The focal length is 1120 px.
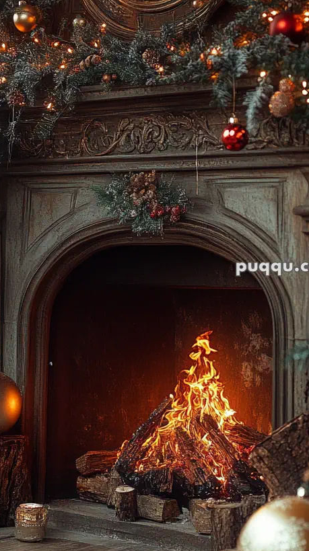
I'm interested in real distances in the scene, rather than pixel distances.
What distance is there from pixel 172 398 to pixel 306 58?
1.79 m

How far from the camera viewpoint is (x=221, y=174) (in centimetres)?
450

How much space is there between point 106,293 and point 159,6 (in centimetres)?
141

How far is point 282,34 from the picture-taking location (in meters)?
4.03

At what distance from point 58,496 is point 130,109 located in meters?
1.85

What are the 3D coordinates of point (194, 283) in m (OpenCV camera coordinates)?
(0.18, 0.04, 4.98)

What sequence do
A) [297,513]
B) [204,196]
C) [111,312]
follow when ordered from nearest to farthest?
[297,513] < [204,196] < [111,312]

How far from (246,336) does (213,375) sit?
0.78ft

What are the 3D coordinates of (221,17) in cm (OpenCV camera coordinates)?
(27, -106, 456)

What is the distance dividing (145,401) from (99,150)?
1360 mm

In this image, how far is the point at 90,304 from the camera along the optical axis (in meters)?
5.33

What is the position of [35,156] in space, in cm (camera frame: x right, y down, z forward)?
(-54, -54, 508)

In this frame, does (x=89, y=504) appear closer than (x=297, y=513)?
No

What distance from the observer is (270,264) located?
4359 millimetres

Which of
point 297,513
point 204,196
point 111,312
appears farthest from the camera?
point 111,312

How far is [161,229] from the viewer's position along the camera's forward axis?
15.2 feet

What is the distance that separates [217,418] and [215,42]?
164 cm

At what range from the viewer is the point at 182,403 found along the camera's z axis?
5.07m

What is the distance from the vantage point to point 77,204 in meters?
4.95

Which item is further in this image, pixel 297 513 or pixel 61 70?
pixel 61 70

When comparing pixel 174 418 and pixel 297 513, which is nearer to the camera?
pixel 297 513

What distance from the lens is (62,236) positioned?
197 inches

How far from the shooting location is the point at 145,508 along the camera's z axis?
483 centimetres
